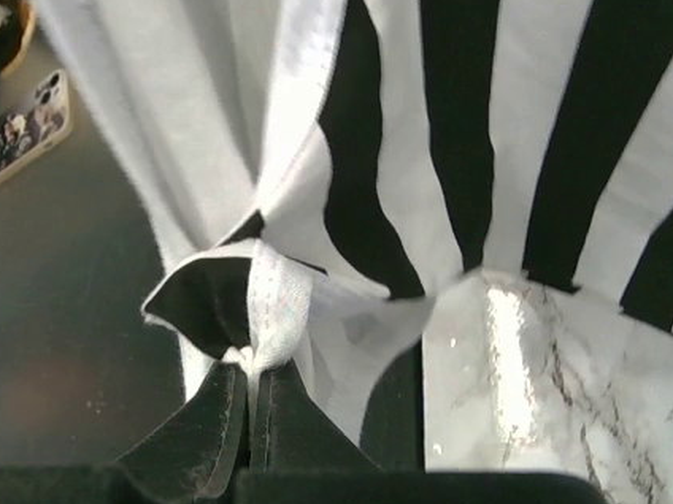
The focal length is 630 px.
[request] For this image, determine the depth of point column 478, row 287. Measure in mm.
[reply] 332 mm.
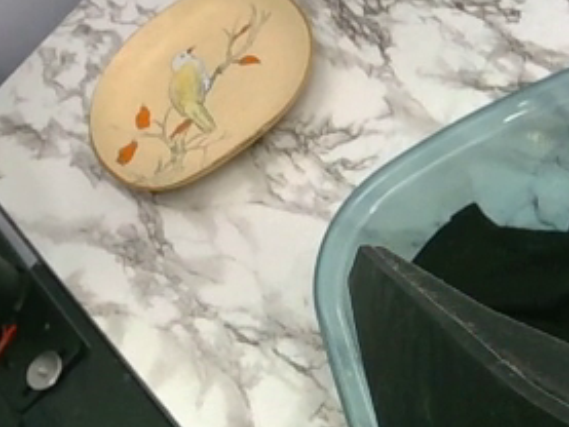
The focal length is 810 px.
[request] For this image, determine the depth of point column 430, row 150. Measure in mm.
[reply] 446 mm.
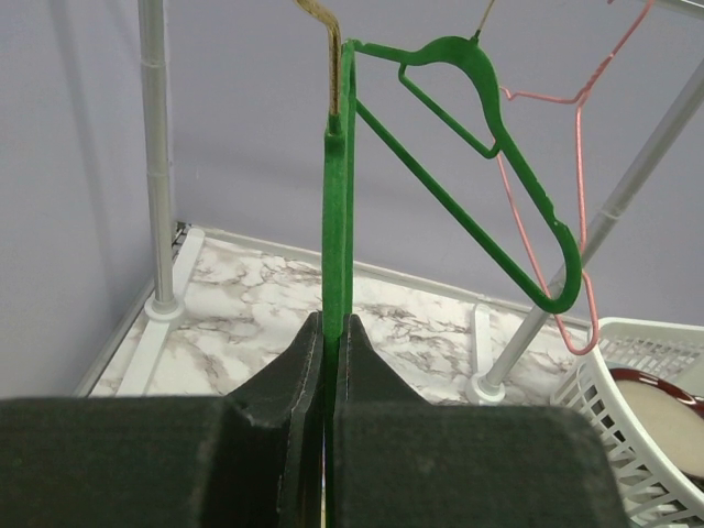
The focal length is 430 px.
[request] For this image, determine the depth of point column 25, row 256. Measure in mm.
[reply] 412 mm.
